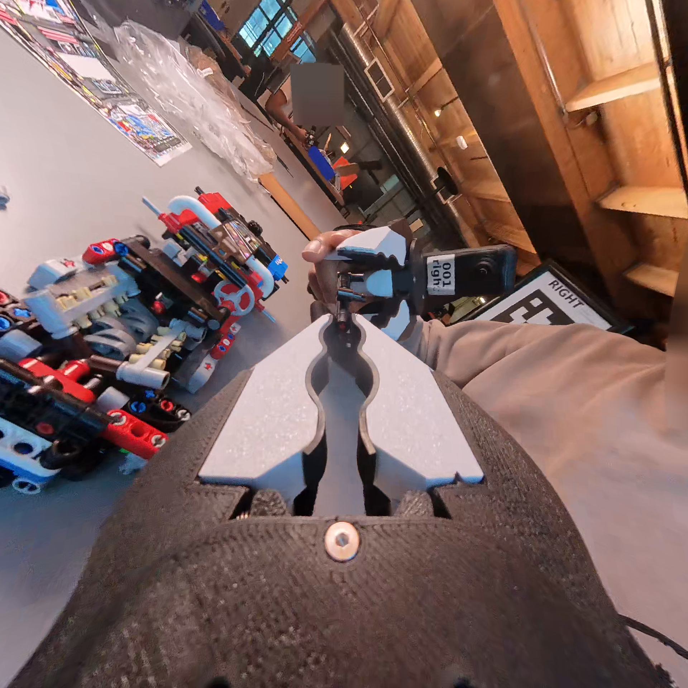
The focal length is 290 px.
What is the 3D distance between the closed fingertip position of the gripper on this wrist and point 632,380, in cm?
32.5

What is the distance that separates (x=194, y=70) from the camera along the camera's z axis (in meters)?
0.493

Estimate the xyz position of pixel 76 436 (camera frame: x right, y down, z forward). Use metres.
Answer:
(-0.085, 0.029, 0.092)

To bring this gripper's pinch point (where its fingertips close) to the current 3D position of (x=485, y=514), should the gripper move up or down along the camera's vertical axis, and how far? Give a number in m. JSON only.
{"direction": "down", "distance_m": 0.049}

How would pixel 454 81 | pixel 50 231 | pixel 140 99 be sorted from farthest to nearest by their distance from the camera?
pixel 454 81, pixel 140 99, pixel 50 231

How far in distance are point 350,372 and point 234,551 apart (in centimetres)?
34.2

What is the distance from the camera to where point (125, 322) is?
125 millimetres

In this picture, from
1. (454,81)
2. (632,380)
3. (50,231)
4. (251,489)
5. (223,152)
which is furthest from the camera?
(454,81)

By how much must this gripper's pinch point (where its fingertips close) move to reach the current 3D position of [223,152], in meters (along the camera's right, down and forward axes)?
(-0.185, -0.279, 0.290)

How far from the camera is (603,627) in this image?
1.73 inches

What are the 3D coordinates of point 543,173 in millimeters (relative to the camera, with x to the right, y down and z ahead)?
(2495, -2137, 3612)

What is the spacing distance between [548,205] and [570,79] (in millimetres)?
1328

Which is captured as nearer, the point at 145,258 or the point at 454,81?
the point at 145,258

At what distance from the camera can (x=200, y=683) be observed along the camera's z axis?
0.037 metres

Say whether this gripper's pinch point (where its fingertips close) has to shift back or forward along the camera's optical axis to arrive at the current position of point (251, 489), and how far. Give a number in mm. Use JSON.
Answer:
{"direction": "back", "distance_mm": 90}

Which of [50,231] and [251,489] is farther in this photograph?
[50,231]

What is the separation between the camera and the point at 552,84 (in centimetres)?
295.6

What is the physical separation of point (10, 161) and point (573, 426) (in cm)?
46.5

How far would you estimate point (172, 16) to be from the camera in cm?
46.3

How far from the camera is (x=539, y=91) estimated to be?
3045 mm

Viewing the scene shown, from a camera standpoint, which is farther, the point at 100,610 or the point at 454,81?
the point at 454,81

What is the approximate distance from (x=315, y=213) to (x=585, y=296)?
2.345 ft

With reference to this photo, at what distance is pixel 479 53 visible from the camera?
3.152 metres

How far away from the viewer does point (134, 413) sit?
11.0 centimetres

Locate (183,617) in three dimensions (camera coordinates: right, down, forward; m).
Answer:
(-0.023, 0.040, 0.042)

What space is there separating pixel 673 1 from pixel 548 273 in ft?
8.473
